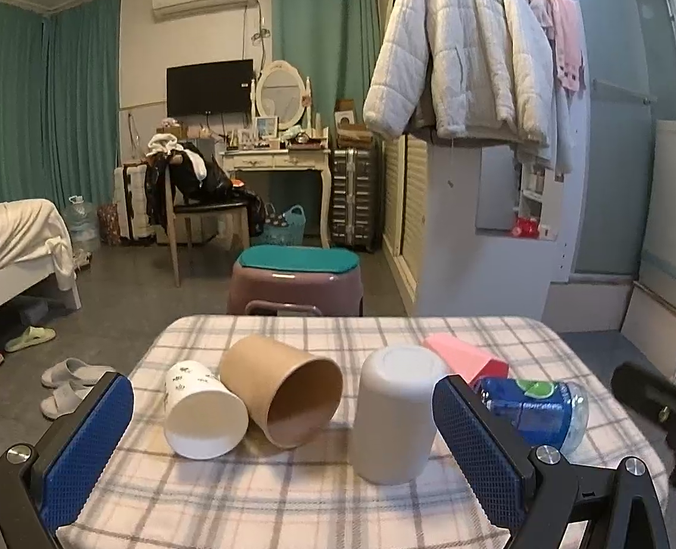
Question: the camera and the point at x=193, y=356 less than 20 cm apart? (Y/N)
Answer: N.

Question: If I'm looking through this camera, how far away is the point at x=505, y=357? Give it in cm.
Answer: 44.5 cm.

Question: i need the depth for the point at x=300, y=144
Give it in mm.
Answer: 2323 mm.

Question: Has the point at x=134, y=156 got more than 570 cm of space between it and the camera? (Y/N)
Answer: N.

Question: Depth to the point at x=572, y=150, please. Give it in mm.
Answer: 1233 mm.

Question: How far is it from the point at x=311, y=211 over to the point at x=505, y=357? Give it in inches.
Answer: 90.2 in.

